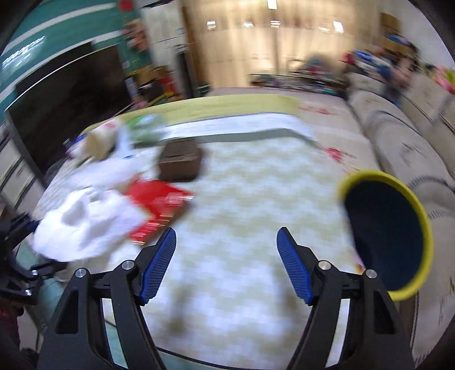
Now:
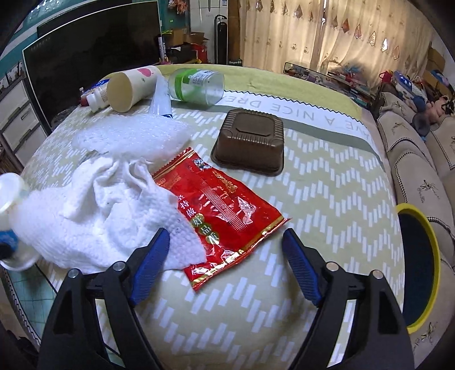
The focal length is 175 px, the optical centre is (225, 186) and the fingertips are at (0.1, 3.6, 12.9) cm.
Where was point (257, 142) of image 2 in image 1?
[178, 161]
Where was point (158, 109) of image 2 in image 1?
[122, 153]
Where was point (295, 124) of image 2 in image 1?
[221, 137]
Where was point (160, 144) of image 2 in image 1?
[120, 178]
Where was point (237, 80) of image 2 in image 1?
[178, 113]
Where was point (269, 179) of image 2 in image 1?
[192, 183]
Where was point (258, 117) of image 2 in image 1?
[182, 143]
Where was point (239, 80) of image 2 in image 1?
[180, 114]
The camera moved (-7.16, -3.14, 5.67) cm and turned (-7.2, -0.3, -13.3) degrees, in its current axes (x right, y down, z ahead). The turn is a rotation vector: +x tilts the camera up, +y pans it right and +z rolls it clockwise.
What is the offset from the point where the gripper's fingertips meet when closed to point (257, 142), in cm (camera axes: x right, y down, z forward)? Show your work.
In image 1: (178, 161)
Lens distortion: small
Corrected for the turn = (178, 161) rotated by (7.2, 0.3, 13.3) degrees = (187, 128)
Disparity in x = 187 - 257 = -70 px
Pixels from centre = 187 - 225 = -38 px
Depth = (focal length * move right - pixels from centre * move ahead) / disparity = (175 * (-7.16) - (-38) * 5.67) / (-70) = (-1253 - (-215.46)) / (-70) = -1037.54 / (-70) = 14.8 cm
Right of the camera ~ 2.8 cm
Down from the camera ~ -3.9 cm
From the fingertips = (right, down, depth) - fingertips = (2.8, -3.9, 14.8) - (0.1, 3.6, 12.9) = (2.7, -7.5, 1.9) cm
Between the fingers? no
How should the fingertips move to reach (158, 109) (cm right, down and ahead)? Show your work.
In image 1: (122, 153)
Lens distortion: too large to triangulate
Depth by eye ~ 20.0 cm
Right of the camera ~ -8.8 cm
Down from the camera ~ -10.1 cm
From the fingertips = (right, down, depth) - fingertips = (-8.8, -10.1, 20.0) - (0.1, 3.6, 12.9) = (-8.9, -13.7, 7.1) cm
Between the fingers? no
